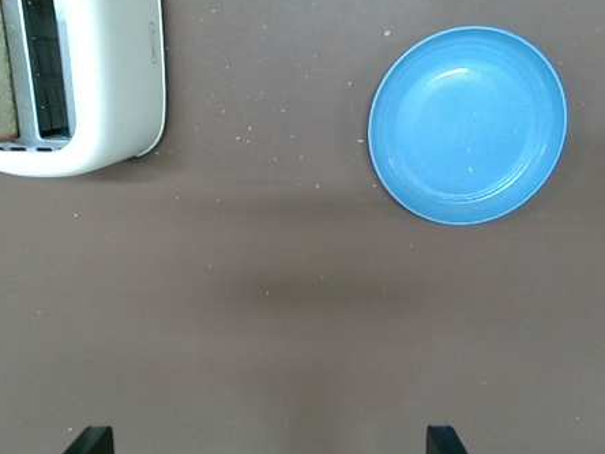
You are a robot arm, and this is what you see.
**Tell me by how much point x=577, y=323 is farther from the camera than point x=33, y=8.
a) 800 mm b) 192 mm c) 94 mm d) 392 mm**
b

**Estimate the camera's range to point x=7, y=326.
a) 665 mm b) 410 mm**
a

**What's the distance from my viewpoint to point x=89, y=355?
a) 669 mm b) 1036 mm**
a

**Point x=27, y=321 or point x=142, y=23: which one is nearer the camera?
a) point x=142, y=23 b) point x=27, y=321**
a

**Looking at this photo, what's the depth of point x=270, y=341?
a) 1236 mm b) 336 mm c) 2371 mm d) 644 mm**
d

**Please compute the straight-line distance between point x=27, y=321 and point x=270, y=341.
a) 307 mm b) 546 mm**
a

